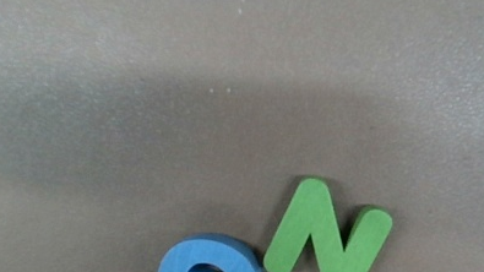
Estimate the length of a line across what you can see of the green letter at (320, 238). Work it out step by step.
True size ≈ 2.9 cm
Opposite edges: (282, 220), (371, 263)
Apparent size = √((371 - 282)² + (263 - 220)²) = 99 px
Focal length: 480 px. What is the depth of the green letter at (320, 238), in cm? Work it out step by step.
Distance = focal length · true size / apparent size = 480 · 2.9 / 99 = 14.1 cm
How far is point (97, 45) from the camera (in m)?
0.141
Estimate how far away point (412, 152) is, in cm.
14.0
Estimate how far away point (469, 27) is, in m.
0.133
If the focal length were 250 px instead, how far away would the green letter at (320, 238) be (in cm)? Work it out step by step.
Distance = focal length · true size / apparent size = 250 · 2.9 / 99 = 7.3 cm
